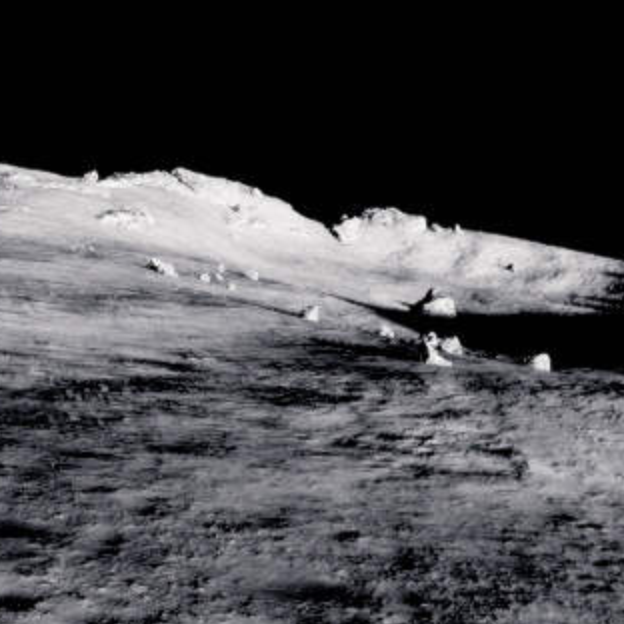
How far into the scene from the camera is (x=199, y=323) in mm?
38062

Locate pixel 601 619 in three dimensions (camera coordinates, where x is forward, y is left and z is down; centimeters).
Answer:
(938, -403, 440)

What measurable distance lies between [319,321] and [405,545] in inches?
1748

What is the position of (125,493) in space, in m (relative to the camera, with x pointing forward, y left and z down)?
(10.04, 3.11, 3.03)

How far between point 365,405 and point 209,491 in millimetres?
13136

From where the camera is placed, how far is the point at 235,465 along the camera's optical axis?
1328cm

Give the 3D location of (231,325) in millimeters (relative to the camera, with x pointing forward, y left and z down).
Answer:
(39806, 5152, 964)

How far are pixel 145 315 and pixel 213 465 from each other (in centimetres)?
2496

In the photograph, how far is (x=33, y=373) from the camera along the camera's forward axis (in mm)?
17645

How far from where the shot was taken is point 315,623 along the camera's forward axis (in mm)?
7140

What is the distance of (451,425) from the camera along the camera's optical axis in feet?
73.6

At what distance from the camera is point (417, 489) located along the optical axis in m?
14.8

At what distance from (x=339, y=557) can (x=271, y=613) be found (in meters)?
2.50

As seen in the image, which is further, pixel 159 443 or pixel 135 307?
pixel 135 307

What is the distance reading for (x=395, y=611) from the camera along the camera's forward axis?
8016 mm

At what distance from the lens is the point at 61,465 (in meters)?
10.7

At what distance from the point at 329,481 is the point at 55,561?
7.60 meters

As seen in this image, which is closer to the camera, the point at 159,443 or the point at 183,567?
the point at 183,567

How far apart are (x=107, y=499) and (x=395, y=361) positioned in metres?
25.7

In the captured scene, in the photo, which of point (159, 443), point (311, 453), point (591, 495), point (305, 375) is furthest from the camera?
point (305, 375)

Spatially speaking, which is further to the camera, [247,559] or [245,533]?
[245,533]

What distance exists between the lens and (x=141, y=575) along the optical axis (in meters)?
7.25

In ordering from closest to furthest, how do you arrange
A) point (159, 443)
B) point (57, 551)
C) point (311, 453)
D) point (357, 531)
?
point (57, 551)
point (357, 531)
point (159, 443)
point (311, 453)
